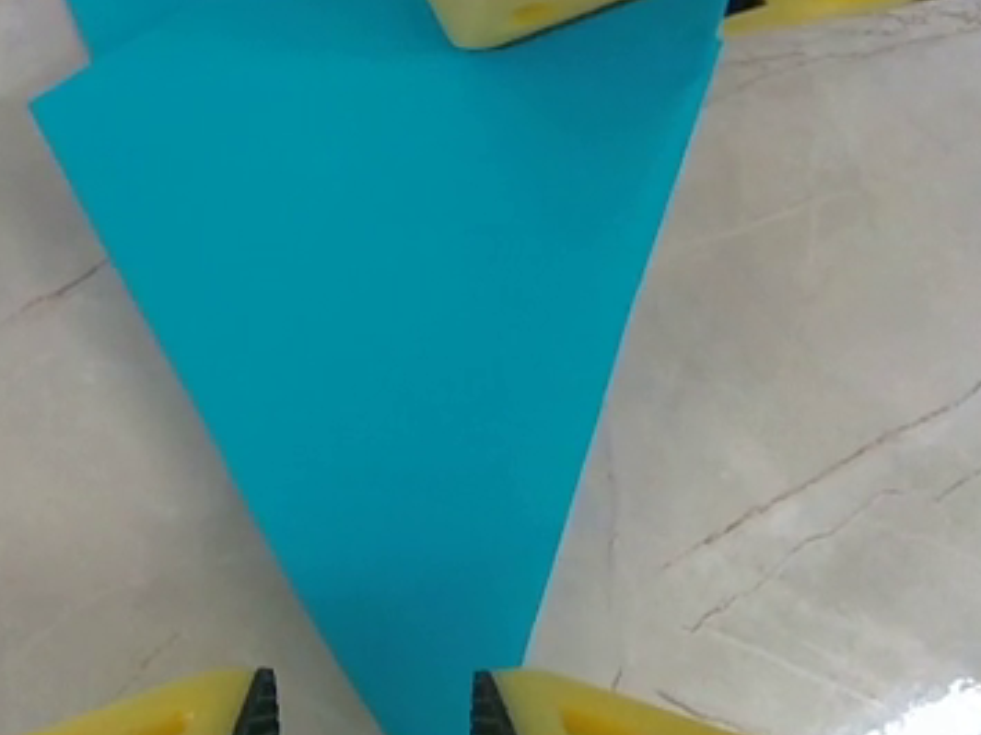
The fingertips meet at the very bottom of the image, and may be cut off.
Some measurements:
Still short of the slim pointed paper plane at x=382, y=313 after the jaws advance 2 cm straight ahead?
yes
